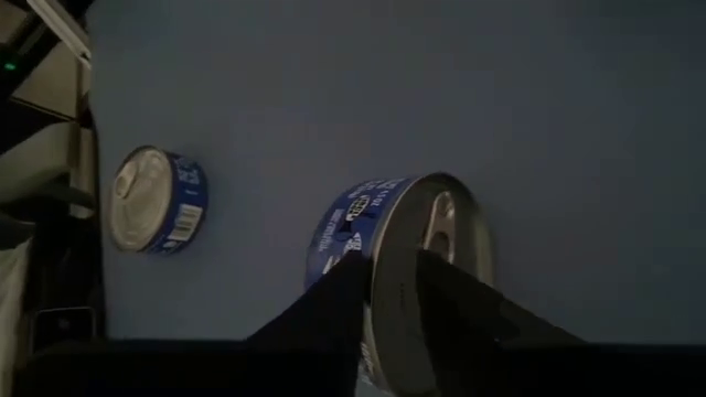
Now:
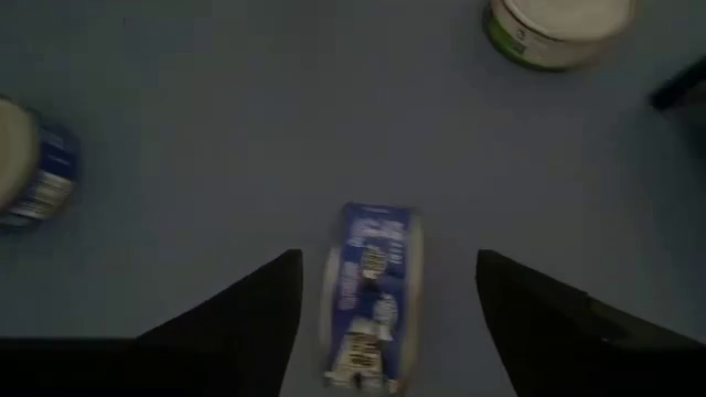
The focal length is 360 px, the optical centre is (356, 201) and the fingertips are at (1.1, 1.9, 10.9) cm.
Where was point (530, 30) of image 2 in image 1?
out of view
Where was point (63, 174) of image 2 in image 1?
[194, 203]
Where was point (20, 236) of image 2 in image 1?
[172, 254]
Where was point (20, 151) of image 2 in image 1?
[166, 194]
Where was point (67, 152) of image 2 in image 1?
[196, 184]
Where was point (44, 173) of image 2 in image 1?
[183, 205]
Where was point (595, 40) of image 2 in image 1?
out of view
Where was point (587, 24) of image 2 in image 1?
out of view
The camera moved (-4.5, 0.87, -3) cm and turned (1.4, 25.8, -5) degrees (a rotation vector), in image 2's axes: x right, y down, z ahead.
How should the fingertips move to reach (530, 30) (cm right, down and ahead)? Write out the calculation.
In image 1: out of view, so can't triangulate
Estimated depth ≈ 21.4 cm
Right of the camera = (x − centre x) × depth / focal length = (530 − 356) × 21.4 / 360 = 10.3 cm
Down from the camera = (y − centre y) × depth / focal length = (30 − 201) × 21.4 / 360 = -10.2 cm
From the fingertips = (right, down, depth) − fingertips = (10.3, -10.2, 21.4) − (1.1, 1.9, 10.9) = (9.2, -12.1, 10.5) cm
Would the fingertips close on that exact spot? no
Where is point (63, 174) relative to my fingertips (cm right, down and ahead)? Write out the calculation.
In image 1: (194, 203)
Lens distortion: small
Without the rotation = (194, 203) rotated by (-1.4, -25.8, 5) degrees = (-73, 185)
Shift in x = -73 − 63 = -136 px
Pixels from centre = -73 − 356 = -429 px
Depth = (focal length × move right − pixels from centre × move ahead) / shift = (360 × (-4.5) − (-429) × (-3)) / (-136) = (-1620 − 1287) / (-136) = -2907 / (-136) = 21.4 cm
Right of the camera ≈ -17.7 cm
Down from the camera ≈ -1.6 cm
From the fingertips = (right, down, depth) − fingertips = (-17.7, -1.6, 21.4) − (1.1, 1.9, 10.9) = (-18.8, -3.5, 10.5) cm
Would the fingertips close on that exact spot? no
